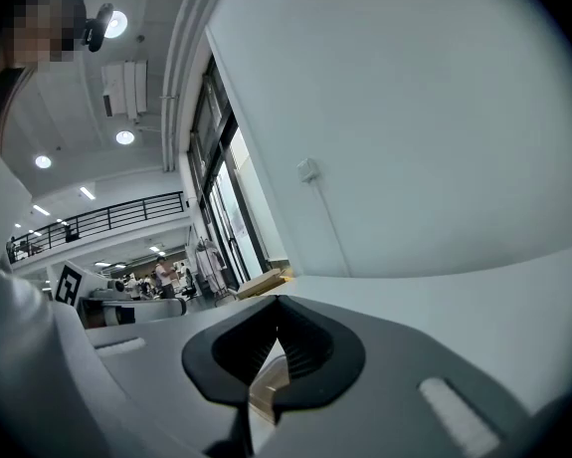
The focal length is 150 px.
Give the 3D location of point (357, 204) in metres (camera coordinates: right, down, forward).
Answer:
(0.283, -0.094, 0.556)

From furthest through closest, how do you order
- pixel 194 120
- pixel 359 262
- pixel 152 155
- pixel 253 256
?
pixel 152 155 > pixel 194 120 > pixel 253 256 > pixel 359 262

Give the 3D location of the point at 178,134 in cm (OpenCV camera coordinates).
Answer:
(-320.2, -282.9, 336.4)

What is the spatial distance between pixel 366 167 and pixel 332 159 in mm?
149

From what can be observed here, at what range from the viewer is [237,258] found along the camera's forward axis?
8.506 ft

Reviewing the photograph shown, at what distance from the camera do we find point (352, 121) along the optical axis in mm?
465

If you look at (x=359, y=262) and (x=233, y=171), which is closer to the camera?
(x=359, y=262)

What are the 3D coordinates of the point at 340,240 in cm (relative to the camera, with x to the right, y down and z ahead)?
(24.7, 5.2, 65.7)

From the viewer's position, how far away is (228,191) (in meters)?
2.305

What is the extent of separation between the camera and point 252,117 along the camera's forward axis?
0.886 m

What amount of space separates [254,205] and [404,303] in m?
1.796

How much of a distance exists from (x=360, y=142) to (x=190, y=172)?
5.209 meters

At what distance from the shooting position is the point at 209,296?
3.852 m

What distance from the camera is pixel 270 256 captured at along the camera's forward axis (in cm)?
190.4

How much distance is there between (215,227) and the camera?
3.245 meters

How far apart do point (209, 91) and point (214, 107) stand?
1.843 feet

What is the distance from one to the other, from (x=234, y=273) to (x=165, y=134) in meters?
4.609

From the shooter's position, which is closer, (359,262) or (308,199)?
(359,262)

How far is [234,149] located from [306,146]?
1752 millimetres

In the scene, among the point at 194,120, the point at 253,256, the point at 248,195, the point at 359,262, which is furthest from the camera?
the point at 194,120

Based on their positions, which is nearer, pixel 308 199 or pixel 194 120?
pixel 308 199

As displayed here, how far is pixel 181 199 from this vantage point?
452.0 cm

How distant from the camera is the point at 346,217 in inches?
23.88
